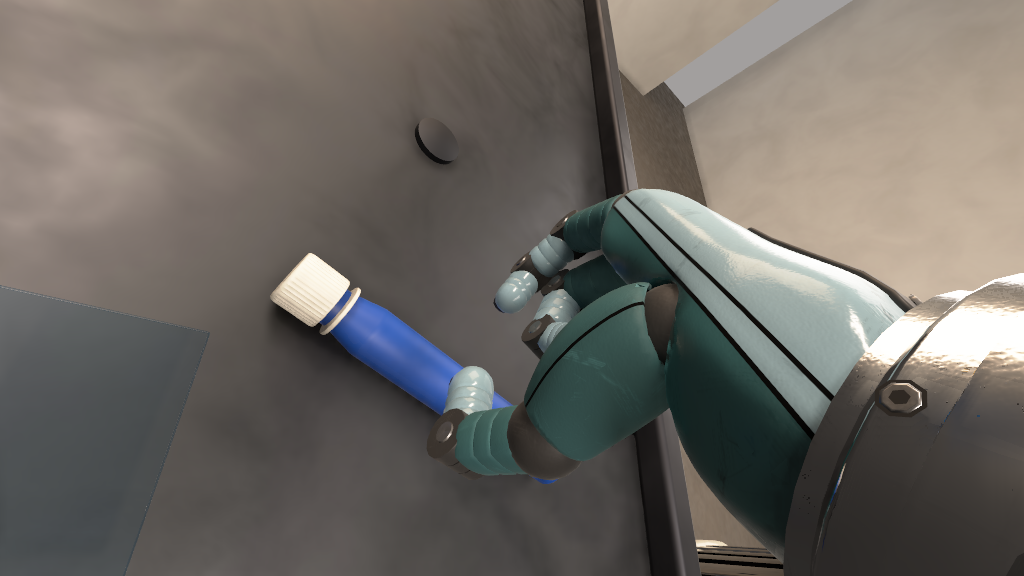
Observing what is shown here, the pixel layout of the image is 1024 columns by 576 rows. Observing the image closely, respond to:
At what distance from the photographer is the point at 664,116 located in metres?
3.691

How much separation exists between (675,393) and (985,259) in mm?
3393

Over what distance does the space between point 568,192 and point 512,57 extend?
0.123m

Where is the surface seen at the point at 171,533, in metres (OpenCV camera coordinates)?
(-0.096, 0.069, 0.121)

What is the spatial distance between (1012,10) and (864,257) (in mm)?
1669

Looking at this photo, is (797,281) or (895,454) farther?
(797,281)

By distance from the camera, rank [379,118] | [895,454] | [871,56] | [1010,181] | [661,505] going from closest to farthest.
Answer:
[895,454], [379,118], [661,505], [1010,181], [871,56]

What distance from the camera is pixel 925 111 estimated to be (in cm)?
274.1

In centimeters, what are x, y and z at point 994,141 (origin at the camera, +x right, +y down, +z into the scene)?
(275.3, -83.6, 245.0)

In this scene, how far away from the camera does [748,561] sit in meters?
0.515

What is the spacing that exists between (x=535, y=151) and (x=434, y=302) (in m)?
0.171

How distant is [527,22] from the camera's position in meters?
0.397

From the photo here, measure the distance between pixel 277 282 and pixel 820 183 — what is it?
3771 mm

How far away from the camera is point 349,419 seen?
166 millimetres

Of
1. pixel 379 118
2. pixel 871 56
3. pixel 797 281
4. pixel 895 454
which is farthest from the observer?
pixel 871 56

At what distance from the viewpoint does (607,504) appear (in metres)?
0.252

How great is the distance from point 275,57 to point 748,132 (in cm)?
418.8

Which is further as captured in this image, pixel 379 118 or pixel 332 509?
pixel 379 118

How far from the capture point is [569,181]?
35.1cm

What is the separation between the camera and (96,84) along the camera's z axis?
0.145 meters

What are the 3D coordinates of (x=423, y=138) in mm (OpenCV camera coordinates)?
(-50, -84, 241)

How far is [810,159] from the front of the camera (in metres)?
3.170

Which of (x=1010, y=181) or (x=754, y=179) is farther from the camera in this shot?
(x=754, y=179)
